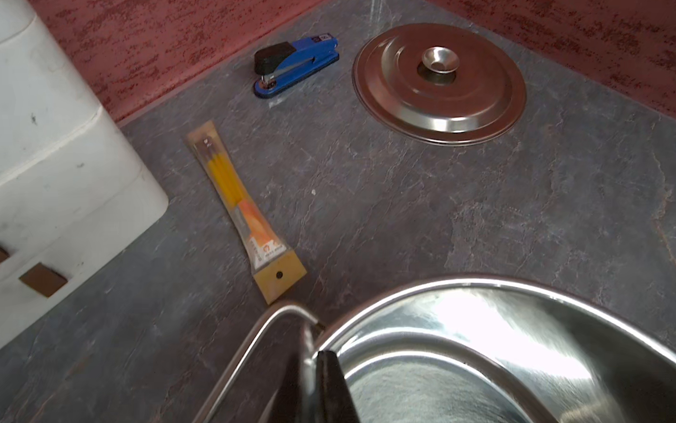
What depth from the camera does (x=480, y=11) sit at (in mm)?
639

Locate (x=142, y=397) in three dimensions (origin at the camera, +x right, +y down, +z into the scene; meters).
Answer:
(-0.183, 0.161, 0.298)

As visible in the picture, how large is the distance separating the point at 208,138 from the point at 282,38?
0.25 meters

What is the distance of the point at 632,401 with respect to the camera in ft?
0.67

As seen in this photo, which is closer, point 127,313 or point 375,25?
point 127,313

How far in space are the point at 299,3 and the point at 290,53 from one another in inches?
8.62

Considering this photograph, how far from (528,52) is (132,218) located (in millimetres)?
648

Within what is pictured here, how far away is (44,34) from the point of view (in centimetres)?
19.9

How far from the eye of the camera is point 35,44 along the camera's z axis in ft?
0.63

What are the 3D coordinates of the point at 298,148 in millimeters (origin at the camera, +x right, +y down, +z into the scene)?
(-57, -83, 439)

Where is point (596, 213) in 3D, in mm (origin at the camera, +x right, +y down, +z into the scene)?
(309, 0, 414)

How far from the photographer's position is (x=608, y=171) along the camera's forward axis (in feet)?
1.46

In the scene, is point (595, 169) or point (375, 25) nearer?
point (595, 169)

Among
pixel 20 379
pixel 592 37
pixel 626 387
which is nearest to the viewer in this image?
pixel 626 387

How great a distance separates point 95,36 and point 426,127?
0.46 meters

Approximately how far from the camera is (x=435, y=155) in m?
0.44

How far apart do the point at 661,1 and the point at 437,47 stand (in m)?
0.31

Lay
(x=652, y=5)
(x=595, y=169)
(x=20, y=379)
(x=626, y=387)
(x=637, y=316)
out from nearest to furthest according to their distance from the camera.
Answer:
(x=626, y=387)
(x=20, y=379)
(x=637, y=316)
(x=595, y=169)
(x=652, y=5)

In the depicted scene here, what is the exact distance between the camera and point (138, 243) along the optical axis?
0.36 m

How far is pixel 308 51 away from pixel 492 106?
285 mm

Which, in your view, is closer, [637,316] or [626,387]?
[626,387]

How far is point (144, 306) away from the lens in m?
0.33

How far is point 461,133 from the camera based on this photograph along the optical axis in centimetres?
45.8
